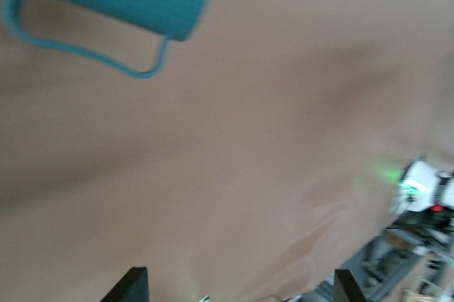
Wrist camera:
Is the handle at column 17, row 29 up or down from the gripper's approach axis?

up

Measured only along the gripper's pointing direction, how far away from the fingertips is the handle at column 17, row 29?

15.9 centimeters

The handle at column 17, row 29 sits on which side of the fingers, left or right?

left

